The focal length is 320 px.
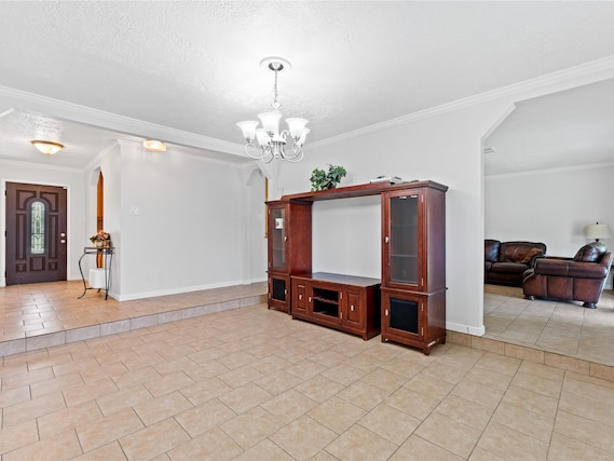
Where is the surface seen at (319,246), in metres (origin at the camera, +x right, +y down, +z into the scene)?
(0.20, 0.25, 4.85)

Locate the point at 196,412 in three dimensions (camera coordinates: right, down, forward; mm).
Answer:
(-731, 1218, 2172)

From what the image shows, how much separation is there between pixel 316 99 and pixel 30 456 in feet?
11.1

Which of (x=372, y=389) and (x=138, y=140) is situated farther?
(x=138, y=140)

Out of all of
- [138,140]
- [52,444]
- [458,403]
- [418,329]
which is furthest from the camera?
[138,140]

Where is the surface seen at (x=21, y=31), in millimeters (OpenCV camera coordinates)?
(-1946, -1355, 2268)

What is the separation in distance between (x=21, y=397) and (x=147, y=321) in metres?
1.70

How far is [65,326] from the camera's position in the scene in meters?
3.71

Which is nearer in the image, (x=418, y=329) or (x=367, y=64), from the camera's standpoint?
(x=367, y=64)

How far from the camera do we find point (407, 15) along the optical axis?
2.02m

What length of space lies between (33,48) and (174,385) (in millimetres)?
2754

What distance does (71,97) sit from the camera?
130 inches

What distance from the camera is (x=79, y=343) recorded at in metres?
3.56

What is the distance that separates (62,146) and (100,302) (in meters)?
2.60

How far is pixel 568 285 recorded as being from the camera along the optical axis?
4.58 metres

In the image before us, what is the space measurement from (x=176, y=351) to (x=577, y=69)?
14.7 feet

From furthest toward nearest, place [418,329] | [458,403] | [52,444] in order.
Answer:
1. [418,329]
2. [458,403]
3. [52,444]

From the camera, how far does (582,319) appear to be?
12.6ft

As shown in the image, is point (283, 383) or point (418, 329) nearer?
point (283, 383)

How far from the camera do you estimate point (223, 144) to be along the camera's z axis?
4.86 m

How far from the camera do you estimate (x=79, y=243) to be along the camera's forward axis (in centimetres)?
723

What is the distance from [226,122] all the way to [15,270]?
585 cm

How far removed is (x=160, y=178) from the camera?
5367mm
